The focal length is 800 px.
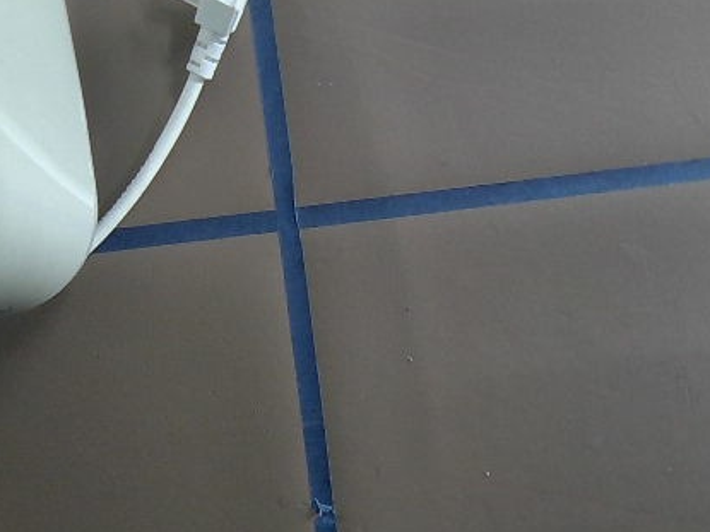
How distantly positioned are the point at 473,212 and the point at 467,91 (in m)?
0.05

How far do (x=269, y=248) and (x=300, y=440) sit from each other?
0.09 metres

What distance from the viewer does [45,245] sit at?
0.916 feet

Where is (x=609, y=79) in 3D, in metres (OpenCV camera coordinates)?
(0.114, -0.083, 0.365)

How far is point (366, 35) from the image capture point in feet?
1.18

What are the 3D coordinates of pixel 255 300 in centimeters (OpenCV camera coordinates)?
(-4.4, 1.5, 35.5)

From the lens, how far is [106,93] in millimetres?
354

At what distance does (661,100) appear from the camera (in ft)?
1.20

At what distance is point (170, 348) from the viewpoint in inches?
13.88

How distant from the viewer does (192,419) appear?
35.2cm

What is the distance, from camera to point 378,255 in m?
0.36

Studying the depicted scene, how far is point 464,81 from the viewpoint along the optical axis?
362 millimetres

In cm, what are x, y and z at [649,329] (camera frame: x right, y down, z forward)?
(13.4, 2.9, 36.3)

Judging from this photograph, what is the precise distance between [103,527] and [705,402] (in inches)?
11.02

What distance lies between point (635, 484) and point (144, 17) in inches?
11.98

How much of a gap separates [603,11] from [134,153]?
0.714 ft

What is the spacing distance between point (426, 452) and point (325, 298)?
84 millimetres

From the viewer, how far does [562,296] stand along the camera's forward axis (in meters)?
0.36
